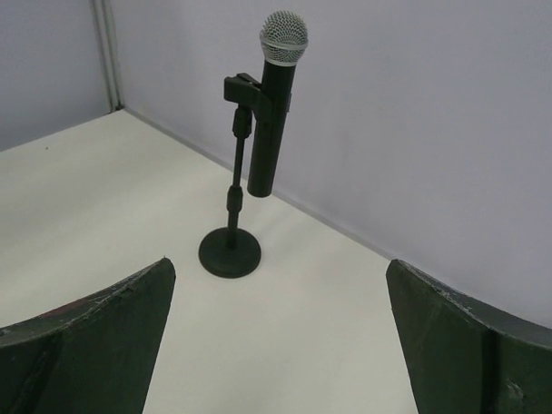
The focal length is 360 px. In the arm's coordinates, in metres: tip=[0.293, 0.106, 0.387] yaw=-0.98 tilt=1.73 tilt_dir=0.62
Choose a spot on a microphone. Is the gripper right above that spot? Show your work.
Microphone: at (283, 34)
Going straight down, the gripper lands: below the picture
Gap right in the picture ≈ -0.005 m
Gap up in the picture ≈ 0.292 m
Picture right, in the arm's axes = (cos(yaw), sin(yaw)) = (cos(-0.98), sin(-0.98)) = (0.557, -0.830)
Picture up, in the arm's axes = (-sin(yaw), cos(yaw)) = (0.830, 0.557)
Move = gap right × picture right + gap up × picture up = -0.005 × (0.557, -0.830) + 0.292 × (0.830, 0.557) = (0.240, 0.167) m
New position = tip + move = (0.293, 0.106) + (0.240, 0.167) = (0.533, 0.273) m
Distance to move = √(0.240² + 0.167²) = 0.292 m
Lined up (within 0.02 m)? 0.292 ≥ 0.02, so no
